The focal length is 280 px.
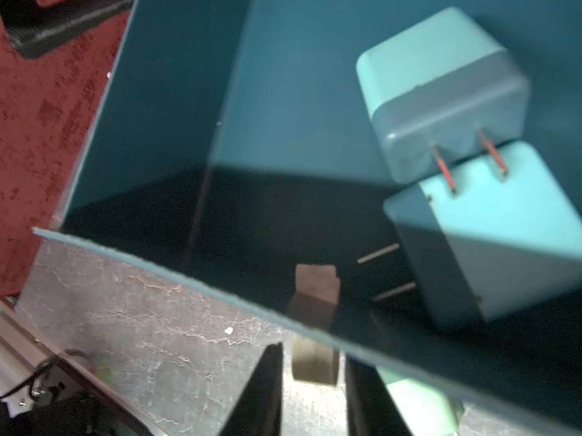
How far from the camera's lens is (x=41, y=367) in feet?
1.322

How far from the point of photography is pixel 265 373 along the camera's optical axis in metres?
0.081

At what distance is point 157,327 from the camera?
13.88 inches

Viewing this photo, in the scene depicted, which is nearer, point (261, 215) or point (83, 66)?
point (261, 215)

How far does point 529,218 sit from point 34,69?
0.701m

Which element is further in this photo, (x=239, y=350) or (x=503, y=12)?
(x=239, y=350)

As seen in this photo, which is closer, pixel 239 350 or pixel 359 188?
pixel 359 188

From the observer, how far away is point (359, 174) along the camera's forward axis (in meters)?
0.114

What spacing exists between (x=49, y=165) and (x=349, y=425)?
66.8 cm

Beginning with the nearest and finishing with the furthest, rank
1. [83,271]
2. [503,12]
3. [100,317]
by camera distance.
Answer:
[503,12]
[100,317]
[83,271]

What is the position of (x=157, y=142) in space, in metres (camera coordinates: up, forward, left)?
(0.032, 0.127, 0.059)

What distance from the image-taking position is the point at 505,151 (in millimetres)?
74

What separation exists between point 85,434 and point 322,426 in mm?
275

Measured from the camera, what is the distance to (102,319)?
39.7 centimetres

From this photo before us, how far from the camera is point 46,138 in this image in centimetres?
53.0

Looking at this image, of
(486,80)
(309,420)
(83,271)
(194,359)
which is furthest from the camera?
(83,271)

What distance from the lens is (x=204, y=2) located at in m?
0.131

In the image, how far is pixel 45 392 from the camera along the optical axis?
0.392 m

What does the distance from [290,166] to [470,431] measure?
22.6cm

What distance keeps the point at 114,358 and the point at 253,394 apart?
383mm

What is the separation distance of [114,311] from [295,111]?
0.385 m

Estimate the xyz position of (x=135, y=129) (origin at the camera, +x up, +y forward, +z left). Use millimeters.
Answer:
(35, 119, 65)

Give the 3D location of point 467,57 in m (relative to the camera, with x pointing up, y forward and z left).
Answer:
(0.044, 0.075, -0.052)
